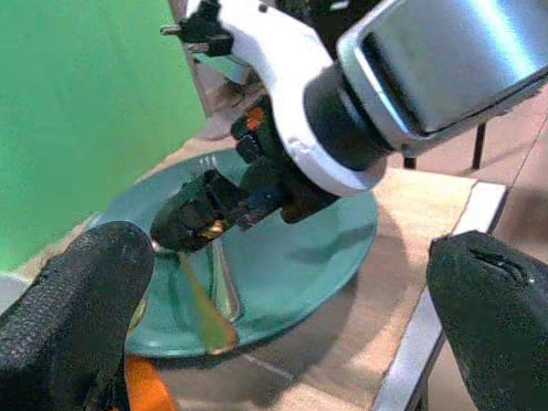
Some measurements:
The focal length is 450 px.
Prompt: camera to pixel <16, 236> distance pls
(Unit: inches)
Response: I'd estimate 14.8 inches.

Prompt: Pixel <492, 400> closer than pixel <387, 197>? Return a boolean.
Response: True

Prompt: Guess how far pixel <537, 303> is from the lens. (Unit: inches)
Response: Approximately 2.7 inches.

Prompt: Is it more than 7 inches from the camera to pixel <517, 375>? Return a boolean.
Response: False

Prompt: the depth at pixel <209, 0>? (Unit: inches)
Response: Its depth is about 8.4 inches.

